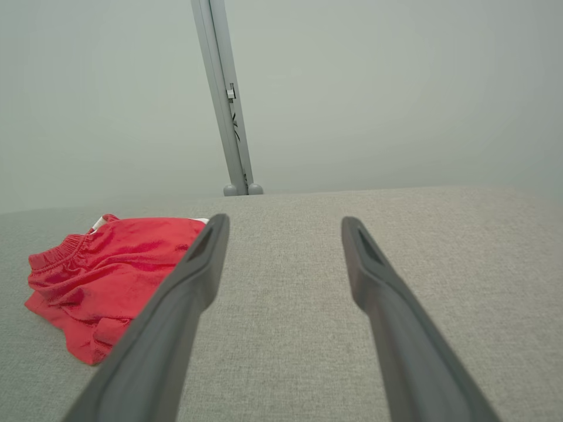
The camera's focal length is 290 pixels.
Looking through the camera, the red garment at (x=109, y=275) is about 260 millimeters away.
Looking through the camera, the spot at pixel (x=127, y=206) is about 494 millimeters away.
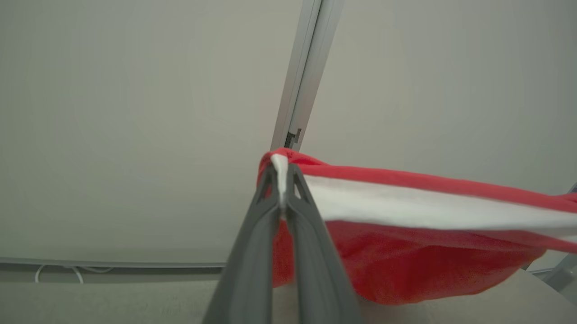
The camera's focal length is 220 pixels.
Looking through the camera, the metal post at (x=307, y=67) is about 407 millimeters away.
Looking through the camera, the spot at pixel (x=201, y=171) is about 473 millimeters away.
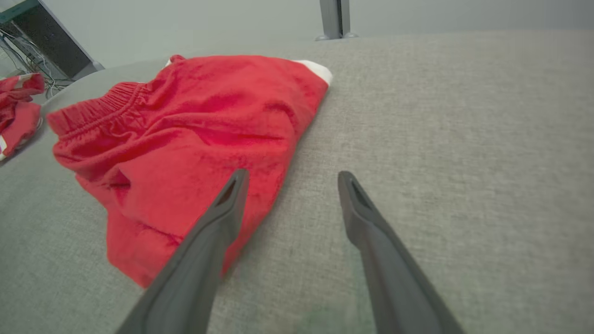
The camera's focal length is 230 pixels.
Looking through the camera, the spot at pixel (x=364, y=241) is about 77 millimeters away.
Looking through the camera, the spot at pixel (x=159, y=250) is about 99 millimeters away.
